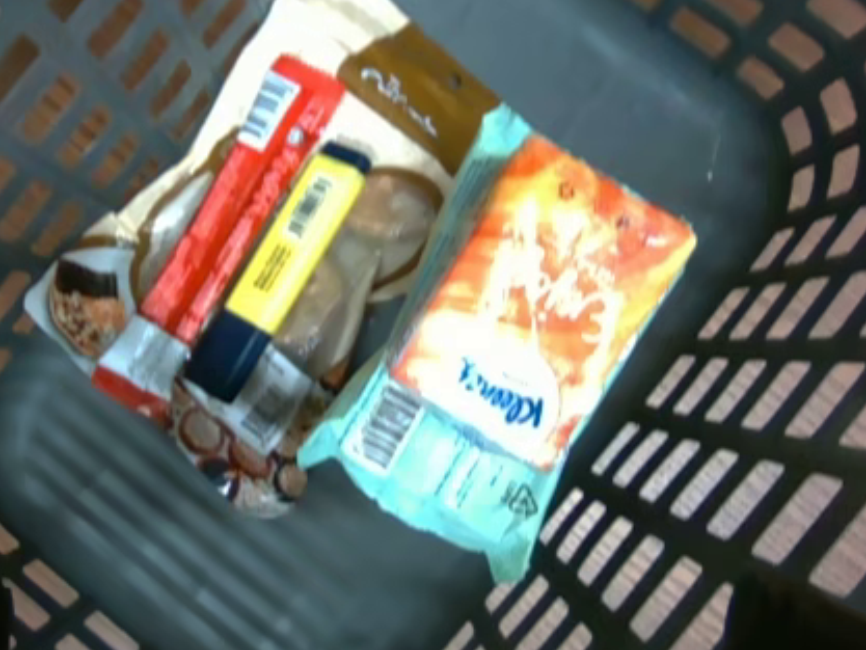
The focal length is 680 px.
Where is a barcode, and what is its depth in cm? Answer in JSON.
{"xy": [277, 94], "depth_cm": 27.7}
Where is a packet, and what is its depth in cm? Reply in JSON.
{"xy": [557, 258], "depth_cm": 17.6}
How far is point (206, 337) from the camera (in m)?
0.271
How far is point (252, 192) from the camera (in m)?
0.273
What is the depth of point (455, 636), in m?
0.291
